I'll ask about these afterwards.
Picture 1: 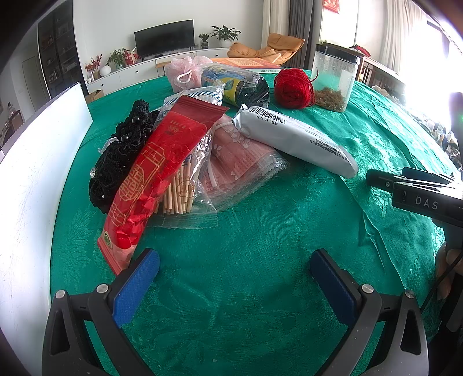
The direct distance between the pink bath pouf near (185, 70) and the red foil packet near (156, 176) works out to 27.7 cm.
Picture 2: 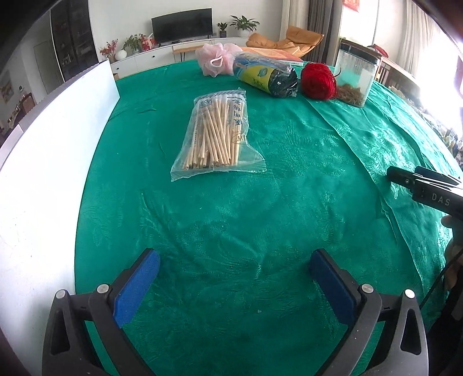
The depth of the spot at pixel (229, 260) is 11.1 cm.
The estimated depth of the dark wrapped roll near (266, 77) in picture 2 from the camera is 21.0 cm.
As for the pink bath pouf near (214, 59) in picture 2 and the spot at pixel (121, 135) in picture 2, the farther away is the pink bath pouf near (214, 59) in picture 2.
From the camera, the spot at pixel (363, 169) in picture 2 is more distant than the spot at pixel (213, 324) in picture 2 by 7.2 cm.
